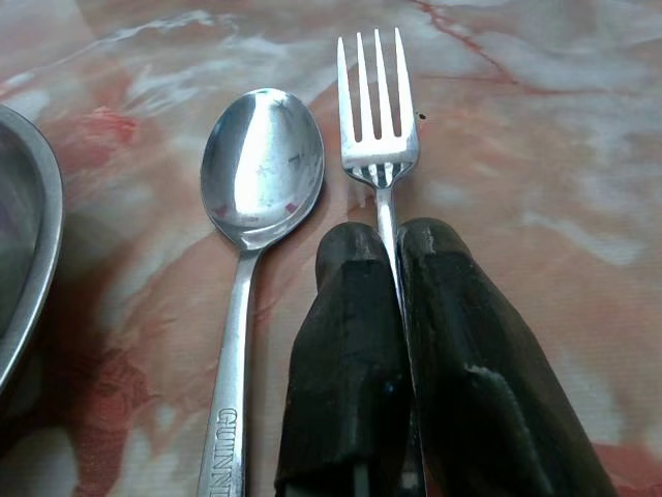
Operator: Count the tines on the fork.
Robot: The fork has four tines.
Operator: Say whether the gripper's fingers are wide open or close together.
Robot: The gripper's fingers are close together, around the fork's handle.
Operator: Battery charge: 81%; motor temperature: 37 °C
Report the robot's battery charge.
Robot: The battery charge is 81%.
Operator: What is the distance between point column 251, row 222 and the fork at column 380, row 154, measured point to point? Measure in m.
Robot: about 0.045 m
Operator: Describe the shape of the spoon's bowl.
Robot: A rounded oval
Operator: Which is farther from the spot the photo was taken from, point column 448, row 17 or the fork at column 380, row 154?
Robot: point column 448, row 17
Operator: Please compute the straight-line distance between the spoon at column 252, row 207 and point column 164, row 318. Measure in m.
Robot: about 0.039 m
